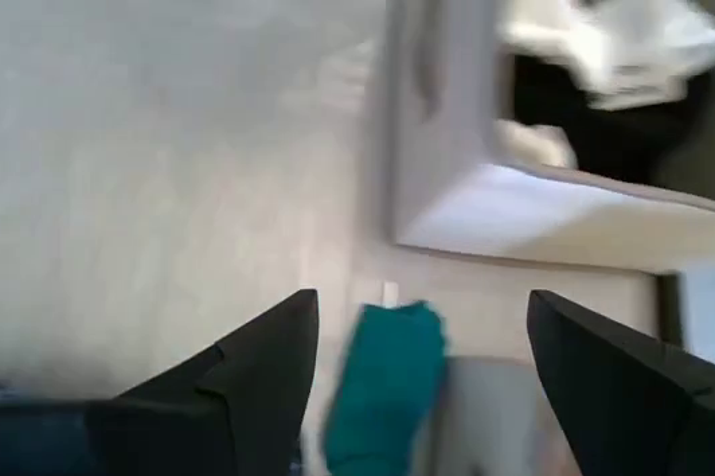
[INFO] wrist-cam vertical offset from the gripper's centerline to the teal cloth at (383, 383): Down 18 cm.
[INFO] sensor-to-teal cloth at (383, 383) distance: 36 cm.
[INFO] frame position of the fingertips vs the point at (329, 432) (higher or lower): Higher.
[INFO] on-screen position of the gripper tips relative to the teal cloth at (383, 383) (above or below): Above.
